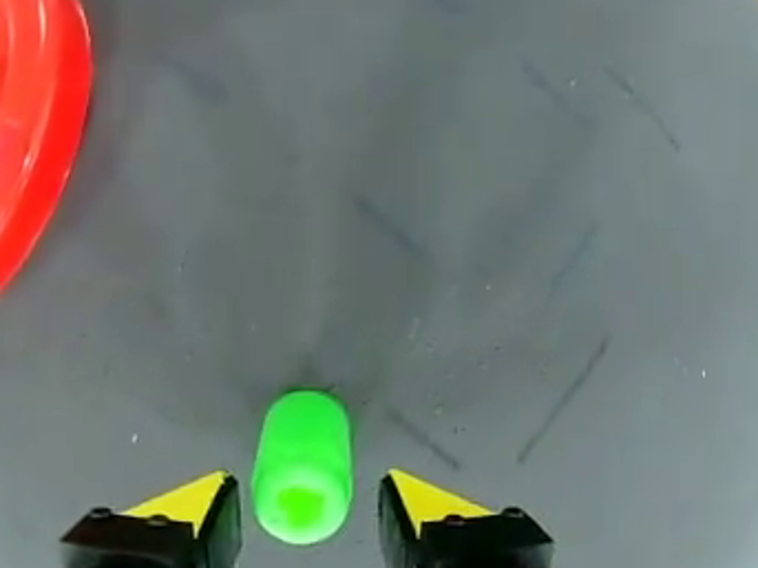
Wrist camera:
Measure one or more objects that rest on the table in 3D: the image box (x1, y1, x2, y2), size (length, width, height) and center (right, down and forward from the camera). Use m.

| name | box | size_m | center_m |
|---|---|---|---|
| green plastic cup | [252, 391, 354, 546] | [0.026, 0.024, 0.055] | [-0.019, 0.047, 0.125] |

